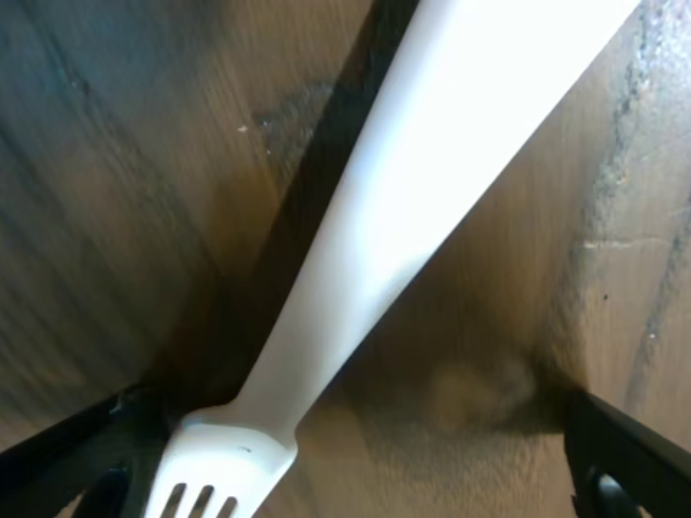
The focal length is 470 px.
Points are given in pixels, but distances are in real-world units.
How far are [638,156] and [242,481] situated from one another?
3.76 inches

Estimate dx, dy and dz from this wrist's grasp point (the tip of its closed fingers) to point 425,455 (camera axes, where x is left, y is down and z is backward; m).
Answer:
(-0.015, 0.010, -0.009)

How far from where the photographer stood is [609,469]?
84mm

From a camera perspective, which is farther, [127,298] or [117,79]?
[127,298]

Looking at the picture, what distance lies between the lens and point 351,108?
64 millimetres

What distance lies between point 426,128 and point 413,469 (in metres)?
0.080

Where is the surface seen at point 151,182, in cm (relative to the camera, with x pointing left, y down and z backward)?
(2.9, -1.2, -7.2)

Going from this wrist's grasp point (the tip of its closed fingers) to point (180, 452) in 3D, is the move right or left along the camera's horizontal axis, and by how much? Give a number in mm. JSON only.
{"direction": "left", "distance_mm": 36}

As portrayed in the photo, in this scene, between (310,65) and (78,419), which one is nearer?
(310,65)

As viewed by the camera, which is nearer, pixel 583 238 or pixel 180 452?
pixel 583 238

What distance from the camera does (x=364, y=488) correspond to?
0.112 metres

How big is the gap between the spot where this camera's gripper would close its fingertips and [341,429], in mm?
7

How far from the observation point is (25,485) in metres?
0.069

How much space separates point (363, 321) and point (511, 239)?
0.028 m

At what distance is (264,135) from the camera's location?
0.219 feet

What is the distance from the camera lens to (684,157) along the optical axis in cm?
6.5

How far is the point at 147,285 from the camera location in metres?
0.082

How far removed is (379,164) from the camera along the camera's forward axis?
0.064m

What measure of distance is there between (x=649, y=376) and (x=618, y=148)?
0.161 feet

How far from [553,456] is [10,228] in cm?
11.5

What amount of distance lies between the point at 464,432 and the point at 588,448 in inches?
0.96

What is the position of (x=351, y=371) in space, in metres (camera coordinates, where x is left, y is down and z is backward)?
(-0.001, 0.022, -0.092)

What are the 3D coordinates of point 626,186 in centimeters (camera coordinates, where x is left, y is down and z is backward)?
(-4.2, -1.1, -6.8)

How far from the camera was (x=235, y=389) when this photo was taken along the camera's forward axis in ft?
0.311
